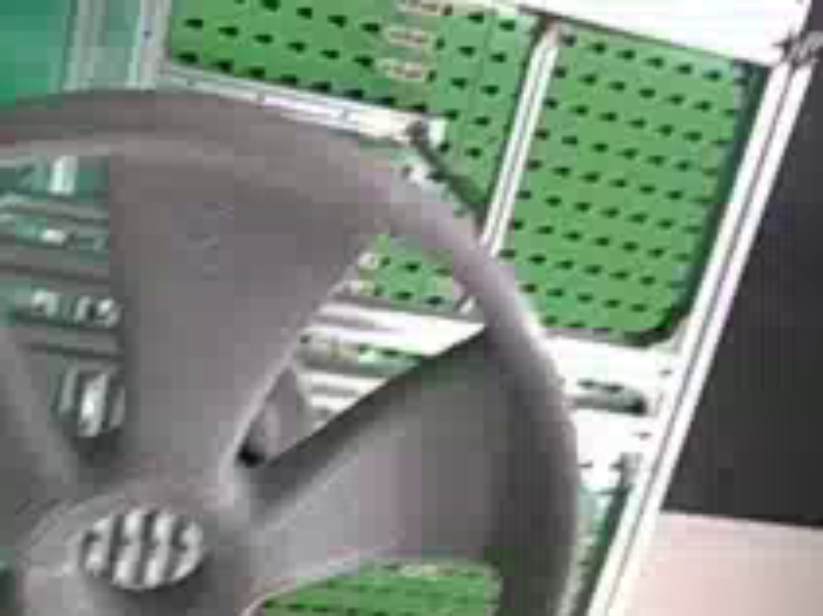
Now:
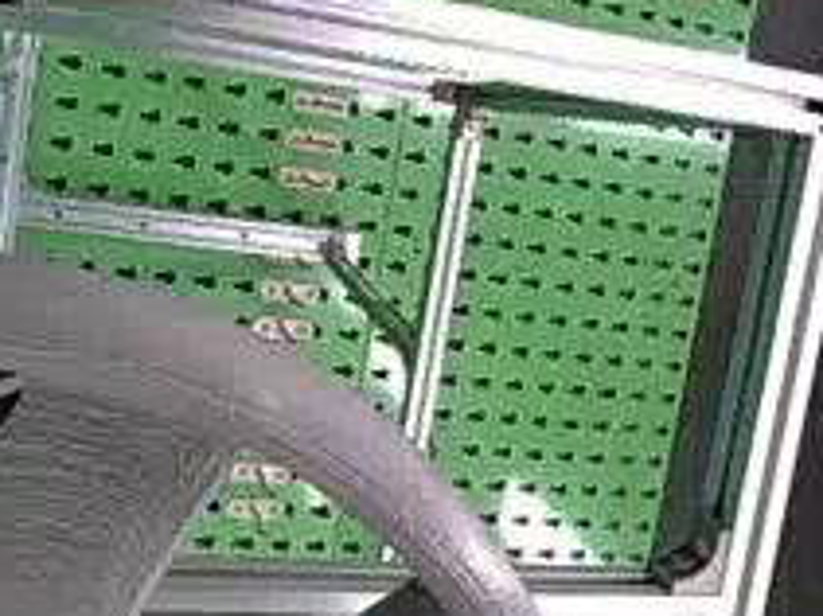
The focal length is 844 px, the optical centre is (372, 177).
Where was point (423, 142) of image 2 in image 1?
[506, 44]
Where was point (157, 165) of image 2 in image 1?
[274, 48]
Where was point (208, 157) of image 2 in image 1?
[318, 44]
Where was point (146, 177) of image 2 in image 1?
[264, 57]
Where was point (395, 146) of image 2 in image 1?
[482, 46]
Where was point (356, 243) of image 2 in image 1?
[440, 129]
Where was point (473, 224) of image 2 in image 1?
[543, 121]
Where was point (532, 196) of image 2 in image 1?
[598, 101]
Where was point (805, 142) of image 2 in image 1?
[769, 71]
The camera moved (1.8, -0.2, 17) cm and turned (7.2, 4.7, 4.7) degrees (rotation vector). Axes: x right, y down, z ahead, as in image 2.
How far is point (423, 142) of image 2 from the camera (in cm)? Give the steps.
Same point in image 1: (506, 44)
Lens distortion: small
Without the rotation = (506, 44) rotated by (-7.2, -4.7, -4.7) degrees = (428, 144)
Disparity in x = 428 - 423 = 5 px, too small to triangulate
Depth ≈ 113.0 cm
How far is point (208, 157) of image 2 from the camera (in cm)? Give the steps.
Same point in image 1: (318, 44)
Lens distortion: small
Without the rotation = (318, 44) rotated by (-7.2, -4.7, -4.7) degrees = (243, 158)
Disparity in x = 243 - 208 = 35 px
Pixels from centre = 243 - 372 = -129 px
Depth = (focal length · move right - pixels from centre · move ahead) / disparity = (844 · 1.8 - (-129) · 17) / 35 = (1519.2 - (-2193)) / 35 = 3712.2 / 35 = 106.1 cm
